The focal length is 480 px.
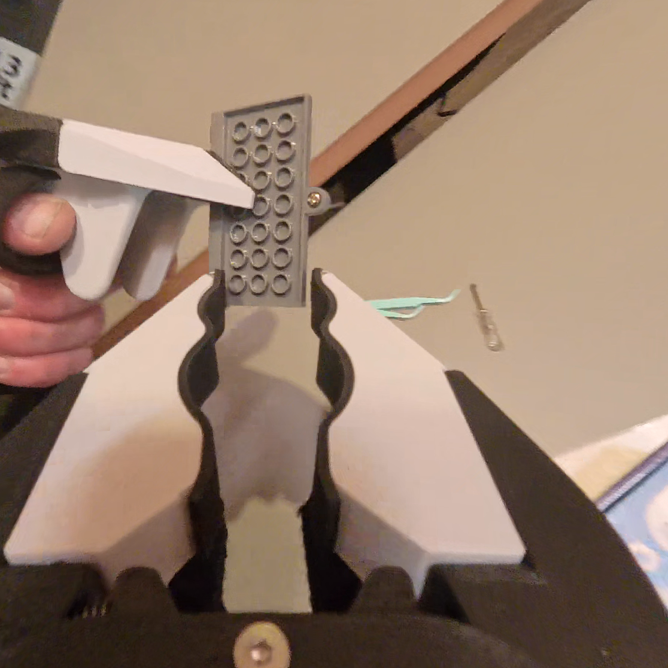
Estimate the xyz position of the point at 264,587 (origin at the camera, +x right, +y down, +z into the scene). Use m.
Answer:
(-0.057, 0.191, 0.365)

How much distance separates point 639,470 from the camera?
0.960 feet

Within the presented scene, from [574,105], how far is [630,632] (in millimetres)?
508

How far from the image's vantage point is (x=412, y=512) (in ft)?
0.233

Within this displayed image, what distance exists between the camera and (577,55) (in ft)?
1.616

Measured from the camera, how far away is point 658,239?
401 mm

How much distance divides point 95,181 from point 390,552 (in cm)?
14.6

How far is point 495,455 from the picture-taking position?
3.21 inches

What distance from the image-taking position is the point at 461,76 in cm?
52.3

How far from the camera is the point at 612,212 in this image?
420 mm

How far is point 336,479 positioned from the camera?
7.4cm

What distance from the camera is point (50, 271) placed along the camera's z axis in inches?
6.39

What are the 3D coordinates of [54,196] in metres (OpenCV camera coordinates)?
(-0.101, -0.049, 0.158)

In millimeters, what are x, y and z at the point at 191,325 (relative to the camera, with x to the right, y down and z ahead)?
(-33, -2, 103)
